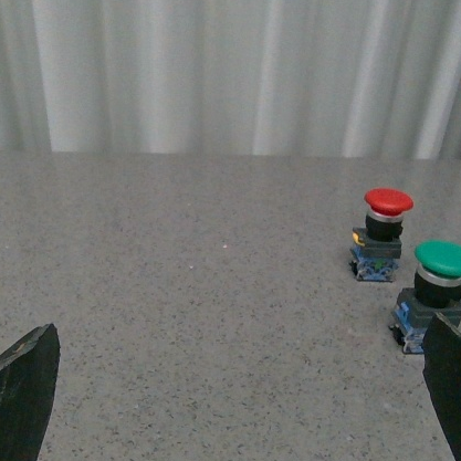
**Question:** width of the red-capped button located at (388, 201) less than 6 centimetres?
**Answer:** yes

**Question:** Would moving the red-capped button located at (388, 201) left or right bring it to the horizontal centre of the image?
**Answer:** left

